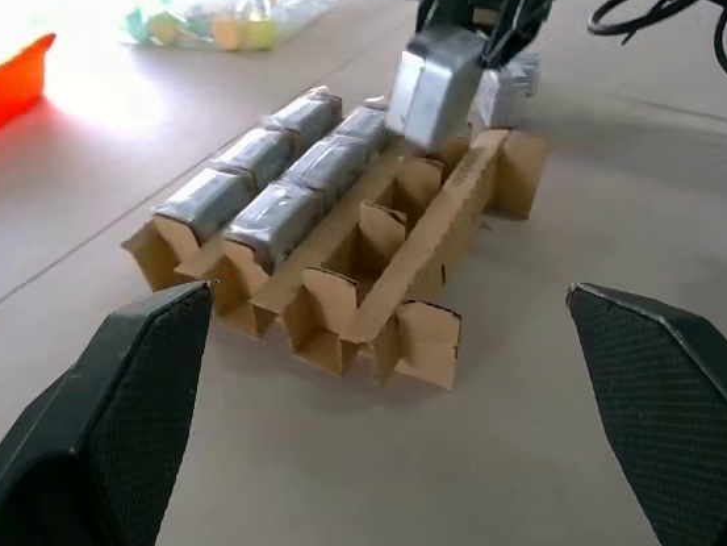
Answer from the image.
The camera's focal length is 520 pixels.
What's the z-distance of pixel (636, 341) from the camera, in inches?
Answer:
About 3.2 in.
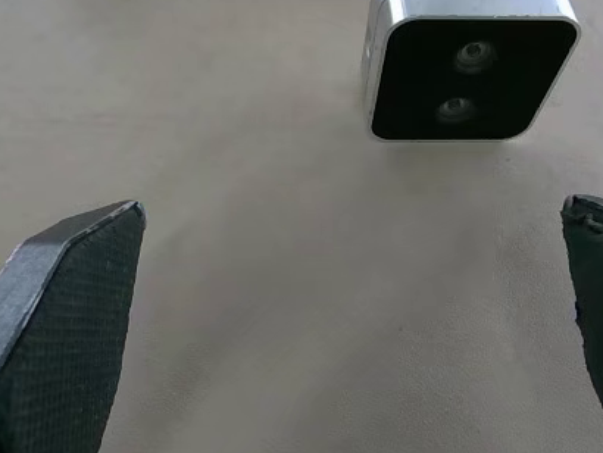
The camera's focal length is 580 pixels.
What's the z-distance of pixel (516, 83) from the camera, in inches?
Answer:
About 5.2 in.
